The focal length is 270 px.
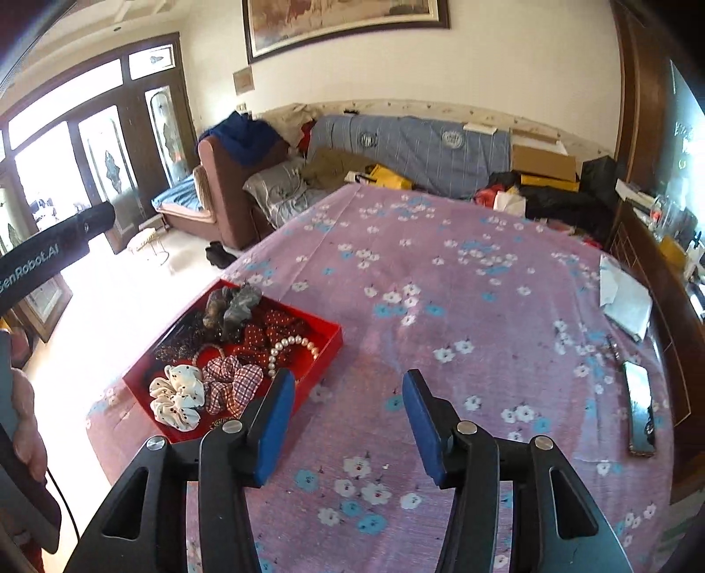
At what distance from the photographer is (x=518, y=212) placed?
963 mm

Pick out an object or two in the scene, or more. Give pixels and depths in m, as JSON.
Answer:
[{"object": "red tray", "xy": [324, 353], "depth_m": 0.308}]

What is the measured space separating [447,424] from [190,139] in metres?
4.080

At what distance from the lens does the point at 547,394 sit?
0.864 ft

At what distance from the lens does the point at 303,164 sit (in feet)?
5.855

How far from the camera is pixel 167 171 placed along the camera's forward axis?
265.0 cm

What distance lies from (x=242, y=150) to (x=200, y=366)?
65.10 inches

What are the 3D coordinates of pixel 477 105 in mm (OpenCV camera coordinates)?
(832, -1281, 1248)

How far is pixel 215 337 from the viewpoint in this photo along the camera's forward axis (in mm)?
350

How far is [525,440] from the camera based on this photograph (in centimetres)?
22.9

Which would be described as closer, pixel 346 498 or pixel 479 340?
pixel 346 498

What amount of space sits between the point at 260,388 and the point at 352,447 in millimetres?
130

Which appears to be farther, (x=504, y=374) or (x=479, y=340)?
(x=479, y=340)

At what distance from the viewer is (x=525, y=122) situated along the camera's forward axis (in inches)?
44.24

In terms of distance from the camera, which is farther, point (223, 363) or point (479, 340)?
point (479, 340)

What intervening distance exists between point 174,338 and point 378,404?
290 mm

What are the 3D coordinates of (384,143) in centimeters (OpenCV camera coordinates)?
(23.3, -104.0, 152.9)

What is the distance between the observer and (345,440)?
0.852ft
